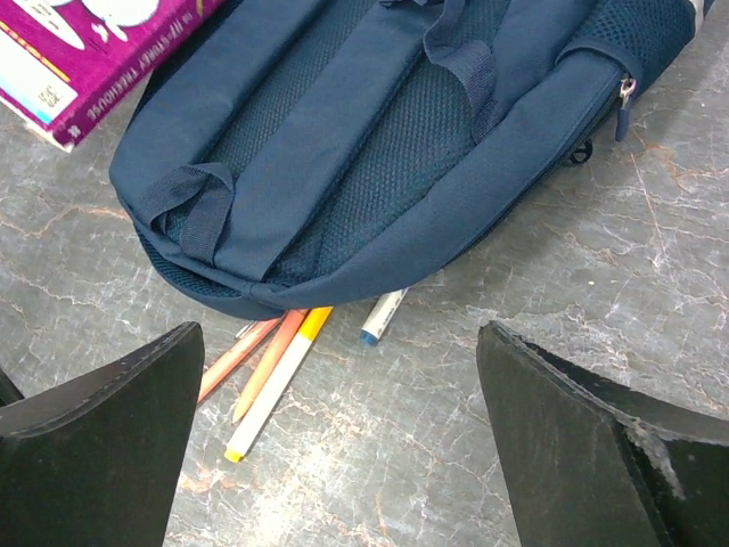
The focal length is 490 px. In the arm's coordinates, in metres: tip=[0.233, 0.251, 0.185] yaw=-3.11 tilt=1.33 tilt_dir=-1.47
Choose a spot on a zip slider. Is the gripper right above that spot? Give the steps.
Zip slider: at (627, 88)
Going straight down, the gripper lands at: (420, 416)
Error right in the image ≈ 0.136 m
Error up in the image ≈ 0.162 m
Image right, in the arm's axes = (cos(yaw), sin(yaw)) = (cos(-3.11), sin(-3.11)) = (-1.000, -0.032)
Image up, in the arm's axes = (-sin(yaw), cos(yaw)) = (0.032, -1.000)
Move = error right × image right + error up × image up = 0.136 × (-1.000, -0.032) + 0.162 × (0.032, -1.000) = (-0.131, -0.166) m
Goal = tip + move = (0.233, 0.251) + (-0.131, -0.166) = (0.102, 0.085) m
Distance to move = √((-0.131)² + (-0.166)²) = 0.211 m
Lined up (within 0.02 m)? 0.211 ≥ 0.02, so no
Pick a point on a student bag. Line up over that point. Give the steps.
Student bag: at (349, 128)
Going straight down, the gripper lands at: (420, 416)
Error right in the image ≈ -0.020 m
Error up in the image ≈ 0.154 m
Image right, in the arm's axes = (cos(yaw), sin(yaw)) = (cos(-3.11), sin(-3.11)) = (-1.000, -0.032)
Image up, in the arm's axes = (-sin(yaw), cos(yaw)) = (0.032, -1.000)
Move = error right × image right + error up × image up = -0.020 × (-1.000, -0.032) + 0.154 × (0.032, -1.000) = (0.025, -0.153) m
Goal = tip + move = (0.233, 0.251) + (0.025, -0.153) = (0.258, 0.098) m
Distance to move = √(0.025² + (-0.153)²) = 0.155 m
Lined up already (within 0.02 m)? 0.155 ≥ 0.02, so no
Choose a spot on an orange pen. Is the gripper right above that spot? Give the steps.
Orange pen: at (252, 339)
Going straight down, the gripper lands at: (420, 416)
Error right in the image ≈ -0.114 m
Error up in the image ≈ 0.057 m
Image right, in the arm's axes = (cos(yaw), sin(yaw)) = (cos(-3.11), sin(-3.11)) = (-1.000, -0.032)
Image up, in the arm's axes = (-sin(yaw), cos(yaw)) = (0.032, -1.000)
Move = error right × image right + error up × image up = -0.114 × (-1.000, -0.032) + 0.057 × (0.032, -1.000) = (0.116, -0.053) m
Goal = tip + move = (0.233, 0.251) + (0.116, -0.053) = (0.349, 0.198) m
Distance to move = √(0.116² + (-0.053)²) = 0.128 m
Lined up (within 0.02 m)? 0.128 ≥ 0.02, so no
